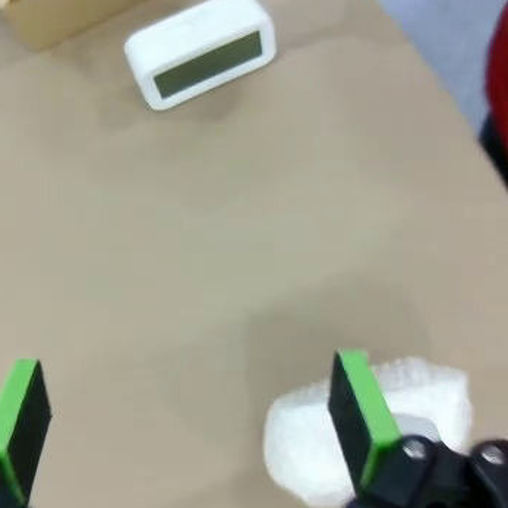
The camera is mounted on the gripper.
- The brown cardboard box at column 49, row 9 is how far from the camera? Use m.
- Close to 0.535 m.
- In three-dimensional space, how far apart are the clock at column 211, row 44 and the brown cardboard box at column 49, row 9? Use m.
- I'd say 0.198 m.
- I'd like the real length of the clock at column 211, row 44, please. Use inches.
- 5.3 in end to end.
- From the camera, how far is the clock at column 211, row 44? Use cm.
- About 46.1 cm.
